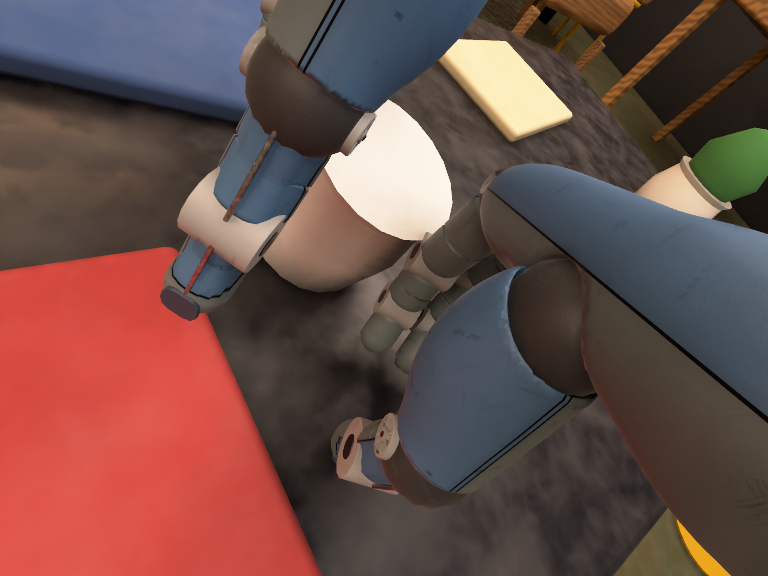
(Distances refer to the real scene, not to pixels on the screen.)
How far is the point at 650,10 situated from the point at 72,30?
4.694 metres

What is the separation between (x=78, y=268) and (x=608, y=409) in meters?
0.244

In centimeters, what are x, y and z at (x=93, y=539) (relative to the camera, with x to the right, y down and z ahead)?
(-11.6, 10.0, 17.1)

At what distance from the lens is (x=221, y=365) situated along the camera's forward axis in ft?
0.759

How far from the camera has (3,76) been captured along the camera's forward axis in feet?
0.919

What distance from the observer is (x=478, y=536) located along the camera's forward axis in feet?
0.933

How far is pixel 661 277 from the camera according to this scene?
86 mm

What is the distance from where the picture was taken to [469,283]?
0.885 ft

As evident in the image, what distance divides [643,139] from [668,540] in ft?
9.273

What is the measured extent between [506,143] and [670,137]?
3777mm

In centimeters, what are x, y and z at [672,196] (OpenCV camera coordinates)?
(47.9, -15.2, 71.0)

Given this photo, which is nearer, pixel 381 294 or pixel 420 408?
pixel 420 408

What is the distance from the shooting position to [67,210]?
257 millimetres

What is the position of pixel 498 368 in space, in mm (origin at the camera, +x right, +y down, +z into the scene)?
(31, 22, 115)

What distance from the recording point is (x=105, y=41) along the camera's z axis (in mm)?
306

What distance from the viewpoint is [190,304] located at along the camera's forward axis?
0.168 metres

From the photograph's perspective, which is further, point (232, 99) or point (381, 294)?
point (232, 99)

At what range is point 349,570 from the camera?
0.235m

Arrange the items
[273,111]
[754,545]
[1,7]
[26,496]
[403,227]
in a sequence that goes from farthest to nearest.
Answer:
[1,7], [403,227], [26,496], [273,111], [754,545]

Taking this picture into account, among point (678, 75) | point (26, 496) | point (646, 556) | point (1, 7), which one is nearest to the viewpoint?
point (26, 496)

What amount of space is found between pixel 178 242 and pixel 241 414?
0.129m

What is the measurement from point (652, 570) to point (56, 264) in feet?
4.234
